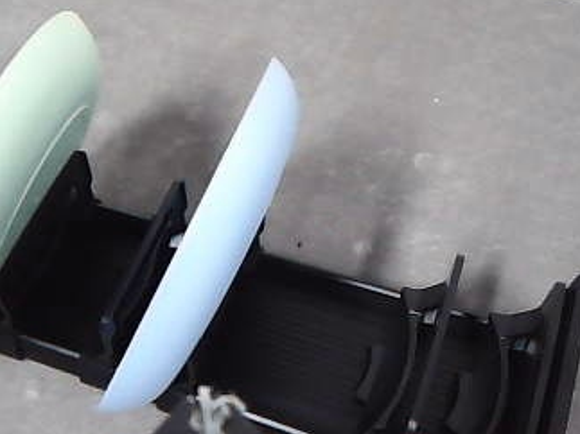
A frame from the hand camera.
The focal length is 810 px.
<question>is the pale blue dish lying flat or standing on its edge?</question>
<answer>it's standing on its edge, leaning a bit to one side.</answer>
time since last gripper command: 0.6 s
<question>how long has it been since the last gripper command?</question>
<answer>it's been 0.6 s since the last gripper command.</answer>
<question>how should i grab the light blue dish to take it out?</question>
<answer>grip it by its exposed upper rim and lift it straight out of the slot.</answer>
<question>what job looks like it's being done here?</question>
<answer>putting dishes in a rack</answer>
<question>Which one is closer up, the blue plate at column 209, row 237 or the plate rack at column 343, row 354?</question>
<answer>The blue plate.</answer>
